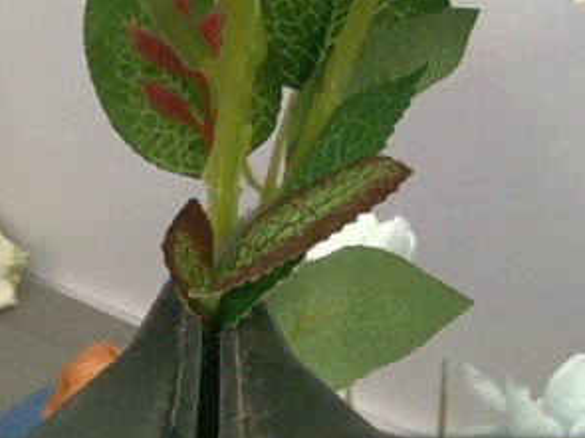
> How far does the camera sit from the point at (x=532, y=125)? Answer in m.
0.683
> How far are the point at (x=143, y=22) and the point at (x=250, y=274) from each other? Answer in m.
0.040
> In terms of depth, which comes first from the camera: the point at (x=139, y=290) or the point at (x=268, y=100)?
point at (x=268, y=100)
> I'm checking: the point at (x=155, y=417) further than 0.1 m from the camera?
No
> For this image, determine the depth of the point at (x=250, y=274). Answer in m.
0.116
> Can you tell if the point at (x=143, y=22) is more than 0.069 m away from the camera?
Yes
